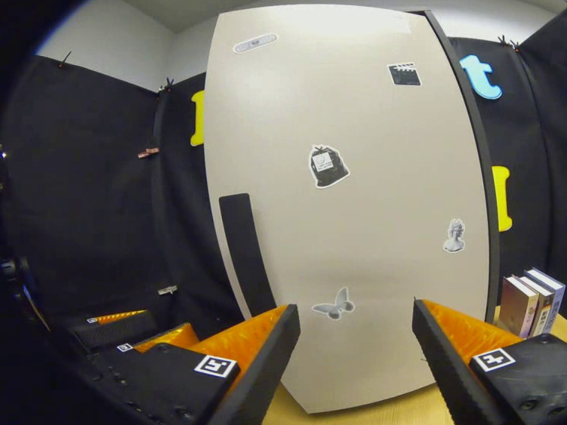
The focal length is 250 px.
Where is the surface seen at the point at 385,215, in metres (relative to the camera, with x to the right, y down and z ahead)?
(0.119, 0.005, 0.264)

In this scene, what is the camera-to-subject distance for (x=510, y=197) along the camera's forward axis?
0.53 meters

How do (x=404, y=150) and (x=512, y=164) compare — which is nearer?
(x=404, y=150)

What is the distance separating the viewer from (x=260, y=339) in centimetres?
11.0

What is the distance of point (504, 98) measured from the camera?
1.631ft

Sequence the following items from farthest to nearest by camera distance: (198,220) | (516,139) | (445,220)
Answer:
(198,220) > (516,139) > (445,220)

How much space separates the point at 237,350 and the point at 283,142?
0.847ft

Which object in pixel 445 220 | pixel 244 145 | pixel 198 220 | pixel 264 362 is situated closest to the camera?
pixel 264 362

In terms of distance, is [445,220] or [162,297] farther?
[162,297]

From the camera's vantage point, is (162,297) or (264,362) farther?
(162,297)

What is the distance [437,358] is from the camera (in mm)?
77

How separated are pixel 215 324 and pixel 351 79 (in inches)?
44.08

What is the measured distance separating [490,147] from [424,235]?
0.65 metres

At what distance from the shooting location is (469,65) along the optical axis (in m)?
0.53

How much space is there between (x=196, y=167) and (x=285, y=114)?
729 mm

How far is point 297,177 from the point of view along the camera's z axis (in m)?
0.29

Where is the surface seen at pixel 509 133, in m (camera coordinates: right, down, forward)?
(0.763, -0.309, 0.513)

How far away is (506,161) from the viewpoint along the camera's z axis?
530 millimetres

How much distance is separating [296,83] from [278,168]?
131 millimetres

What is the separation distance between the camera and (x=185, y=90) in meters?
0.91

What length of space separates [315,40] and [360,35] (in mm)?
64

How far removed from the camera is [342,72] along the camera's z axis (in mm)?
254

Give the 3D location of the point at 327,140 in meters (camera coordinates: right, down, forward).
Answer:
(0.050, -0.098, 0.272)
